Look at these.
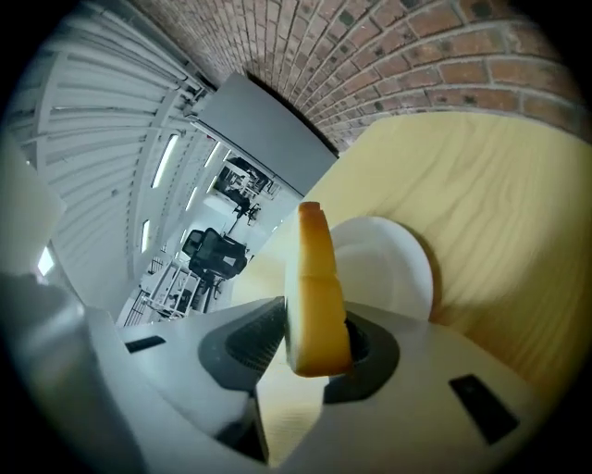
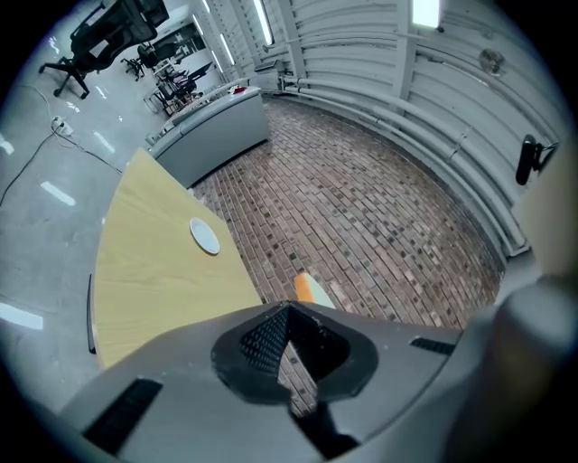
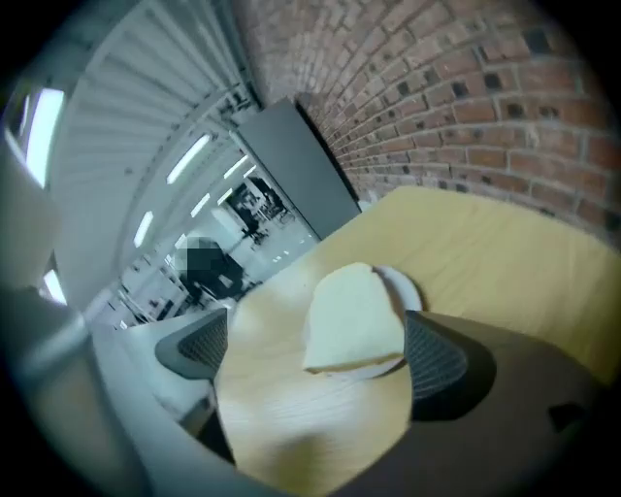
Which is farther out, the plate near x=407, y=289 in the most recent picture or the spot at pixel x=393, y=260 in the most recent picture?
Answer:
the spot at pixel x=393, y=260 in the most recent picture
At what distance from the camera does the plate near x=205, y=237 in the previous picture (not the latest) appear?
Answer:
roughly 0.47 metres
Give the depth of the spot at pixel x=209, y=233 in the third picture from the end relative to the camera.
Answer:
roughly 1.66 metres
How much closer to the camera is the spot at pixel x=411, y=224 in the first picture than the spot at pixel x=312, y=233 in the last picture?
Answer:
1.39 metres
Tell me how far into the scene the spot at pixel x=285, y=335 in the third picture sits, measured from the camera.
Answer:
roughly 0.22 metres
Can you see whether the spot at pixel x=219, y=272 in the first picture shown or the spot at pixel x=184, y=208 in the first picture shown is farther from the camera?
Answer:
the spot at pixel x=184, y=208 in the first picture shown
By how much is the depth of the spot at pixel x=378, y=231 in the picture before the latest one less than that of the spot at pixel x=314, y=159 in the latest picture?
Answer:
0.36 metres
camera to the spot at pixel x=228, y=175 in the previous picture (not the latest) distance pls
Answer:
roughly 1.37 metres
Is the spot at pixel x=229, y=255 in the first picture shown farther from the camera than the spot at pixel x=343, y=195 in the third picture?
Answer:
yes
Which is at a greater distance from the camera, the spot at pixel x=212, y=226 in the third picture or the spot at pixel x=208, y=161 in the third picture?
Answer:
the spot at pixel x=212, y=226 in the third picture
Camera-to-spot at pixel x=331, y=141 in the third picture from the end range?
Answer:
roughly 1.11 metres
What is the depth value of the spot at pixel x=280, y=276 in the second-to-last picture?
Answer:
roughly 0.83 metres
